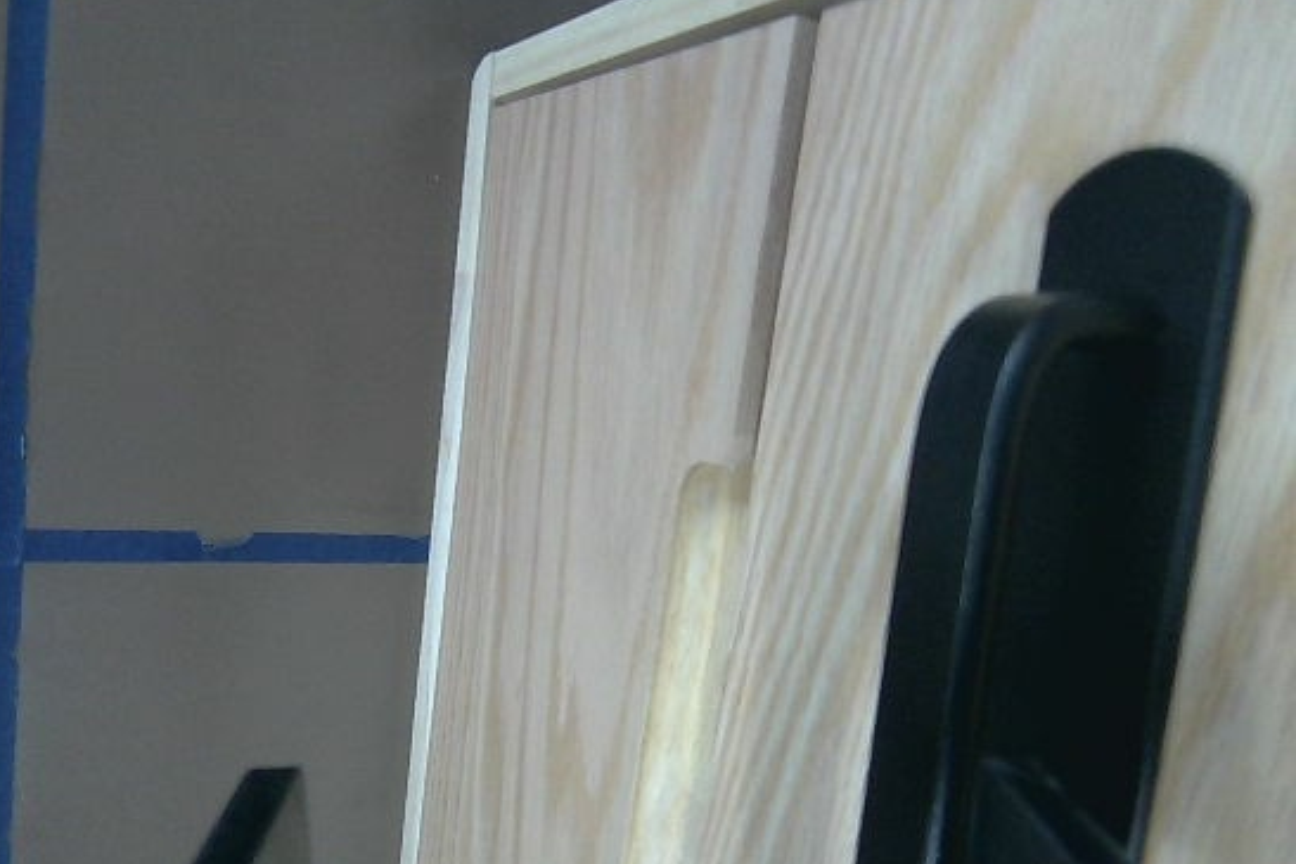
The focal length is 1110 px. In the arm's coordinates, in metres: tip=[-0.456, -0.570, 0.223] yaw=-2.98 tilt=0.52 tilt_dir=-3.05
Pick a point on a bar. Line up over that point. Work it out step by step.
Bar: at (977, 675)
Going straight down, the gripper lands at: (250, 507)
Offset right in the image ≈ 0.032 m
Offset up in the image ≈ 0.023 m (measured parallel to the ground, though from here the point appears below the landing spot)
Image right, in the arm's axes = (cos(yaw), sin(yaw)) = (cos(-2.98), sin(-2.98)) = (-0.987, -0.161)
Image up, in the arm's axes = (-sin(yaw), cos(yaw)) = (0.161, -0.987)
Move = offset right × image right + offset up × image up = 0.032 × (-0.987, -0.161) + 0.023 × (0.161, -0.987) = (-0.028, -0.028) m
Goal = tip + move = (-0.456, -0.570) + (-0.028, -0.028) = (-0.484, -0.598) m
Distance to move = √((-0.028)² + (-0.028)²) = 0.040 m
Lined up already (within 0.02 m)? 0.040 ≥ 0.02, so no
